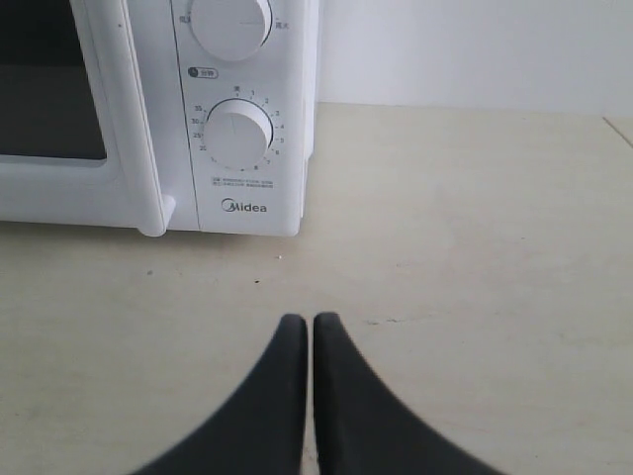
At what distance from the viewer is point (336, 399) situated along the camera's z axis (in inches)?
3.10

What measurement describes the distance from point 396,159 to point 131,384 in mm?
348

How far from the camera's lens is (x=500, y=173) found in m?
0.509

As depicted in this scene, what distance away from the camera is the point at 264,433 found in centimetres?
6.8

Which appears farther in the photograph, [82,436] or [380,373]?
[380,373]

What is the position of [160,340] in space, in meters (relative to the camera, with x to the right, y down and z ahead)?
(-0.101, 0.082, 0.323)

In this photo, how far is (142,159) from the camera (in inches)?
12.76

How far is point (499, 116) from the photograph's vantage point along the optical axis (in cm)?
62.5

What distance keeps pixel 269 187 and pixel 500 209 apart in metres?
0.229

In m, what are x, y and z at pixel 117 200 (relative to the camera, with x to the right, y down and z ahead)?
(-0.149, -0.013, 0.370)

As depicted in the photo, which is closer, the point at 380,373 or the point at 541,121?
the point at 380,373

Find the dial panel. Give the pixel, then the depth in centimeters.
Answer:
[238,134], 32.0 centimeters

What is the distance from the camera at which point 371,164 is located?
1.702 ft

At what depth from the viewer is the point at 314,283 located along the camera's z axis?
1.213 feet

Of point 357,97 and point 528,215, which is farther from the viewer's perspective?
point 357,97

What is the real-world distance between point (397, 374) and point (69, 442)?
190 mm

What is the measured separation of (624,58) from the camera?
0.585 metres

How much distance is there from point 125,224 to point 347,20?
36.3cm
